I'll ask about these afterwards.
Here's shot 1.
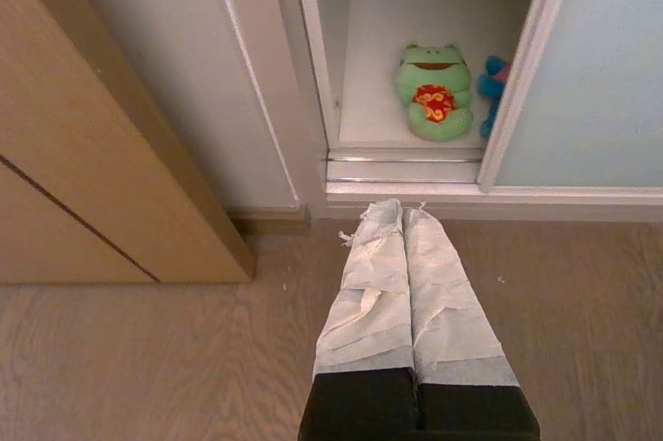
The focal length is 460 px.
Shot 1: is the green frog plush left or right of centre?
Right.

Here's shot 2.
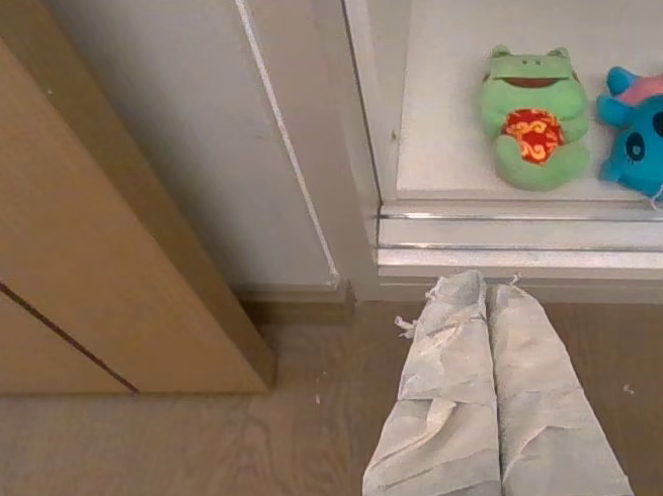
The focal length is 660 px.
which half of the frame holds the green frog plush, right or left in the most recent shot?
Right.

